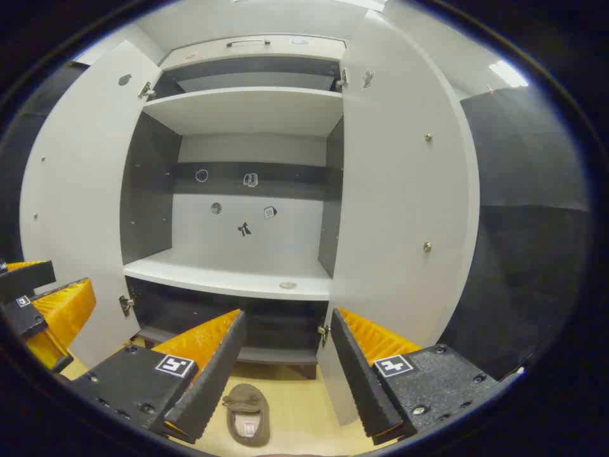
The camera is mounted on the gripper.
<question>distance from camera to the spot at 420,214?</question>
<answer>15.2 cm</answer>
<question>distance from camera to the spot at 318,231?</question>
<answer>62.6 cm</answer>
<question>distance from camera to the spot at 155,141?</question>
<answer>41.3 cm</answer>
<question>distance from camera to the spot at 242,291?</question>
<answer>34.8 cm</answer>
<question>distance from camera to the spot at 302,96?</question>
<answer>35.0 cm</answer>
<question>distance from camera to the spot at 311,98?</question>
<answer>35.4 cm</answer>
